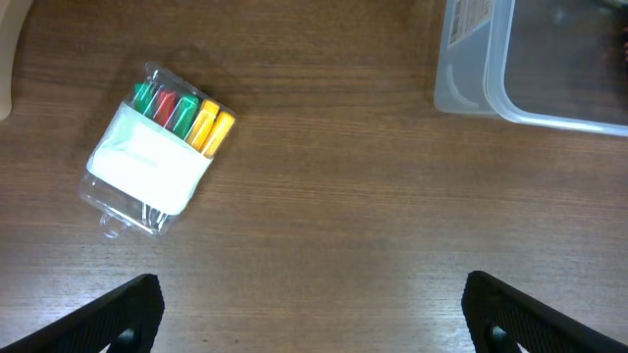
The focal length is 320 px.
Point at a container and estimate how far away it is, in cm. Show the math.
Pixel: (153, 153)
Opposite edges: (104, 133), (195, 186)
Apparent span = sqrt((195 - 104)^2 + (186 - 133)^2) = 105 px
Physical span: about 6.9 cm
Depth = focal length * physical span / apparent span = 320 * 6.9 / 105 = 21.0 cm
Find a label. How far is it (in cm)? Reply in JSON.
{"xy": [465, 23], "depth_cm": 21.0}
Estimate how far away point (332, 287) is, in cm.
26.3
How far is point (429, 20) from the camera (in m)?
0.237
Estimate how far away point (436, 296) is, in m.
0.267
